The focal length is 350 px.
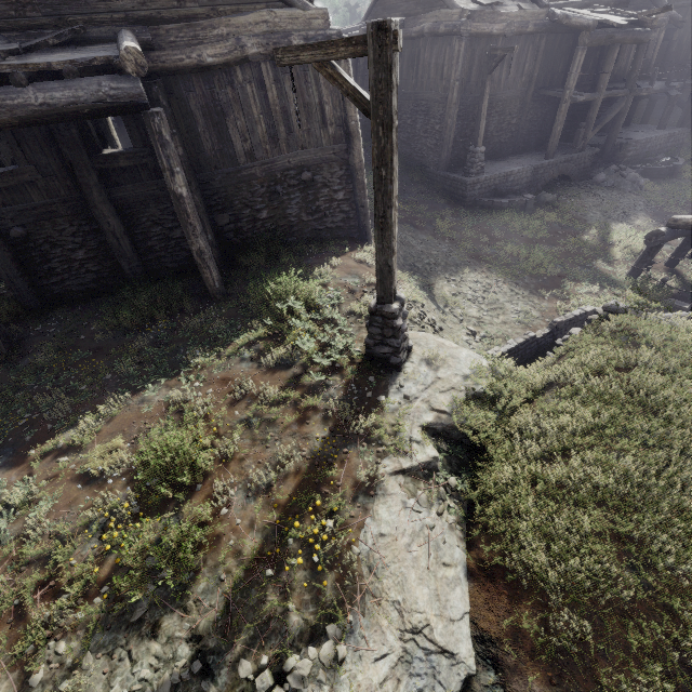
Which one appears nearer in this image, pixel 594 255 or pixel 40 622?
pixel 40 622

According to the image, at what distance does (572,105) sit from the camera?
1942 cm

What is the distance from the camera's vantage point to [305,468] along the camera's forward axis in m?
4.94

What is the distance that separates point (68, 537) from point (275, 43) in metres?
10.5

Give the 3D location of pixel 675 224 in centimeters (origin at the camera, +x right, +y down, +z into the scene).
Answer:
(1095, -405, 1151)

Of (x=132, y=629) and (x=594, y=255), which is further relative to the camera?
(x=594, y=255)

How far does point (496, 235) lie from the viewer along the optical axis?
1497 cm

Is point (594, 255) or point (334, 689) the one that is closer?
point (334, 689)

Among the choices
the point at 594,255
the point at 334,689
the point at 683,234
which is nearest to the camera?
the point at 334,689

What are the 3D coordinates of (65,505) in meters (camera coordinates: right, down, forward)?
(-3.90, 2.22, 4.81)

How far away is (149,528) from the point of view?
4.28m

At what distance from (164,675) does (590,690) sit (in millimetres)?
3957

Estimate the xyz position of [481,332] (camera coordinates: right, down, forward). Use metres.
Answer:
(4.23, -0.42, 10.77)

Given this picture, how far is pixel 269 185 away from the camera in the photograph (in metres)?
9.91

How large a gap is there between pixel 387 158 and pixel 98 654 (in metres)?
6.40

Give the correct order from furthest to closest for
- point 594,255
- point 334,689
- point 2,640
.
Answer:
point 594,255, point 2,640, point 334,689

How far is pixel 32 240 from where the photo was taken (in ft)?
28.1

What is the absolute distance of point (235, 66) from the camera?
27.0ft

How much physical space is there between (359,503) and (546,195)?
18.4 meters

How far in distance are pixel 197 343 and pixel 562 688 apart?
294 inches

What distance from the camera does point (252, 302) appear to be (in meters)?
8.56

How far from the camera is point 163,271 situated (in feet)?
33.0

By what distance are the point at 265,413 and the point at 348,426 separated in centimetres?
142
